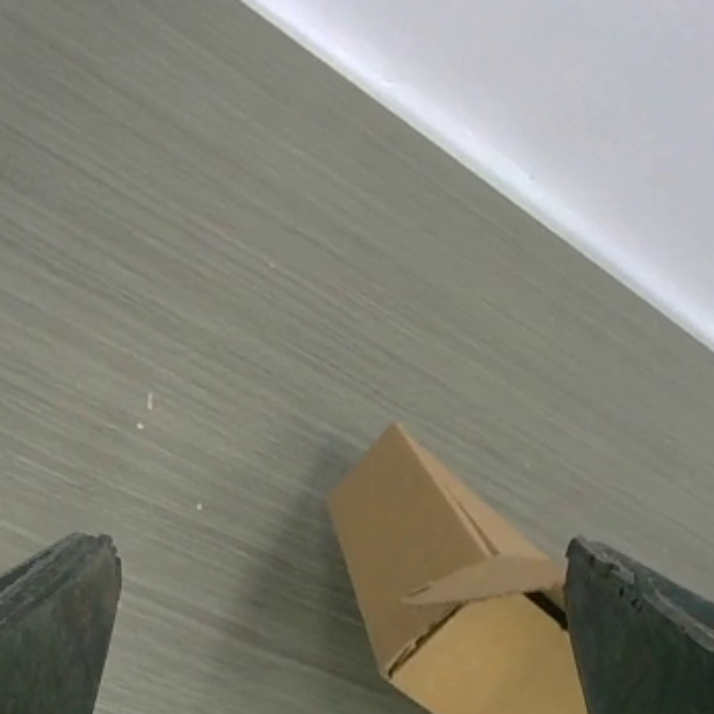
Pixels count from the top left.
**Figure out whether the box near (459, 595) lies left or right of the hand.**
right

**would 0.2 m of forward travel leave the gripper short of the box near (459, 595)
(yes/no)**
no

